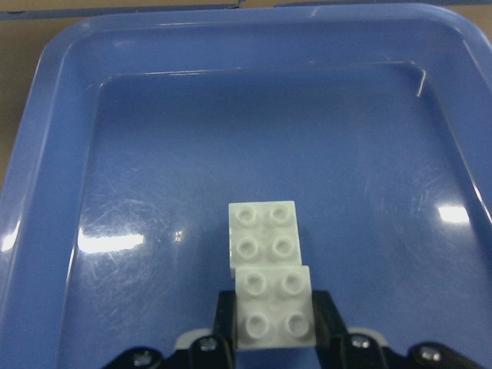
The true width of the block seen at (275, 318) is thirty millimetres.
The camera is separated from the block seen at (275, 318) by one hundred forty-four millimetres.
